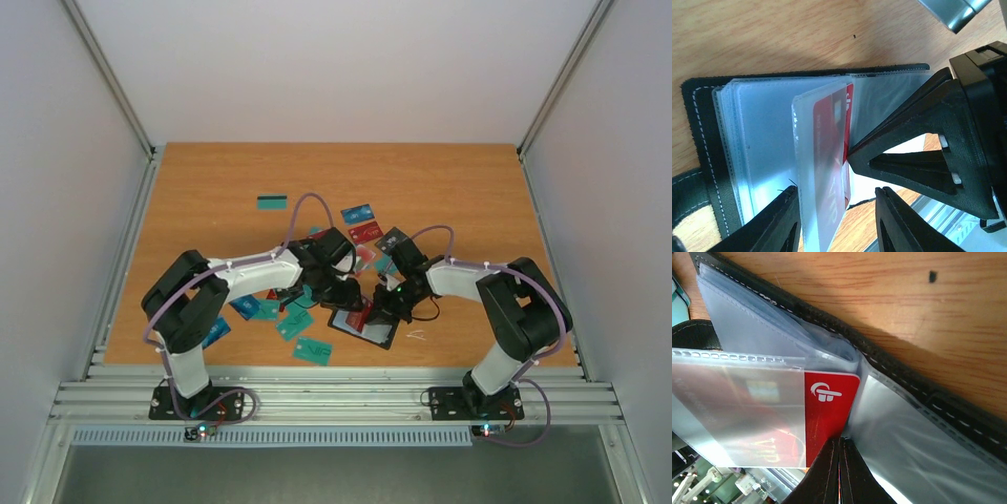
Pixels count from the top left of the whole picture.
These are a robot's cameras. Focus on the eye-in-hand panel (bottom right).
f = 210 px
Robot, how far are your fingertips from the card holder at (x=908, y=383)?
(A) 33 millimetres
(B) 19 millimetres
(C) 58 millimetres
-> (C)
